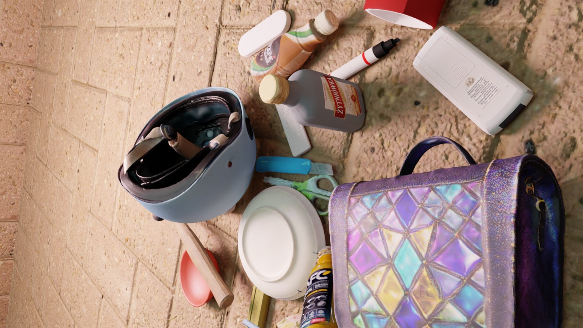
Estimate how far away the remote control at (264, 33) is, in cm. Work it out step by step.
Edge pixels: (238, 51), (290, 15)
True size across the line of sight ≈ 11.4 cm
Size in pixels = √((290 - 238)² + (51 - 15)²) = 63 px
Focal length ≈ 420 px
Depth = focal length × true size / size in pixels = 420 × 11.4 / 63 = 76.0 cm
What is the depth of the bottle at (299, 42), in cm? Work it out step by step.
Edge pixels: (253, 78), (336, 16)
True size across the line of sight ≈ 16.2 cm
Size in pixels = √((336 - 253)² + (78 - 16)²) = 104 px
Depth = focal length × true size / size in pixels = 420 × 16.2 / 104 = 65.4 cm
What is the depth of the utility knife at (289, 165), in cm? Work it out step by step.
Edge pixels: (255, 163), (331, 167)
True size across the line of sight ≈ 12.4 cm
Size in pixels = √((331 - 255)² + (167 - 163)²) = 76 px
Depth = focal length × true size / size in pixels = 420 × 12.4 / 76 = 68.5 cm
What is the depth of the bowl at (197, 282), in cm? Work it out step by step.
Edge pixels: (205, 249), (205, 303)
True size across the line of sight ≈ 10.9 cm
Size in pixels = 303 - 249 = 54 px
Depth = focal length × true size / size in pixels = 420 × 10.9 / 54 = 84.8 cm
